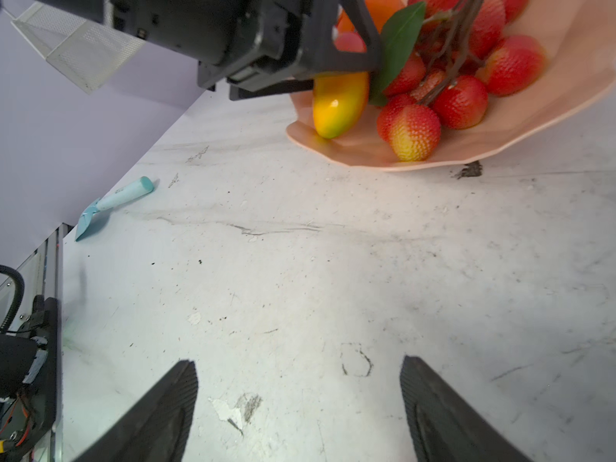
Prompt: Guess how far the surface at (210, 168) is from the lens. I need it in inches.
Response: 14.9 in

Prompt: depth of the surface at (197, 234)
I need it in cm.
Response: 31.7 cm

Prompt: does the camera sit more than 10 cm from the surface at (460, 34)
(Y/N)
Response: Y

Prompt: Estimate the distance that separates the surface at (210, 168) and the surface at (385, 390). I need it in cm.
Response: 33.8 cm

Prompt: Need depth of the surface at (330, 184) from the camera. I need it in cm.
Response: 26.6 cm

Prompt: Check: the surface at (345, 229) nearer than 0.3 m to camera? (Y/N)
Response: Y

